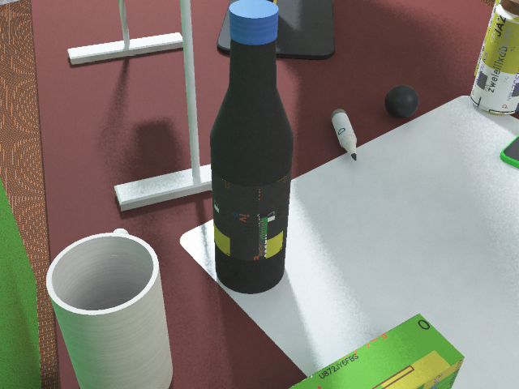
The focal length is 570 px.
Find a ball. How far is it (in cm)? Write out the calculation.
Location: (401, 101)
Edges: (384, 101), (418, 101)
Span in pixels = 418 - 384 = 34 px
Physical span ≈ 3.9 cm
Distance from the camera = focal length * physical span / span in pixels = 570 * 3.9 / 34 = 65.4 cm
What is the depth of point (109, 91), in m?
0.720
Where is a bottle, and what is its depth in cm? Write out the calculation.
Location: (251, 157)
Edges: (210, 147), (293, 147)
Span in pixels = 293 - 210 = 83 px
Physical span ≈ 5.8 cm
Distance from the camera = focal length * physical span / span in pixels = 570 * 5.8 / 83 = 39.8 cm
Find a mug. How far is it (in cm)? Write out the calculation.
Location: (119, 331)
Edges: (57, 320), (163, 305)
Span in pixels = sqrt((163 - 57)^2 + (320 - 305)^2) = 107 px
Physical span ≈ 6.3 cm
Distance from the camera = focal length * physical span / span in pixels = 570 * 6.3 / 107 = 33.6 cm
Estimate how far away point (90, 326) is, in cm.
32.2
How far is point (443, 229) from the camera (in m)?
0.537
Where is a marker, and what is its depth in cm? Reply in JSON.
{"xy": [345, 131], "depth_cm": 62.8}
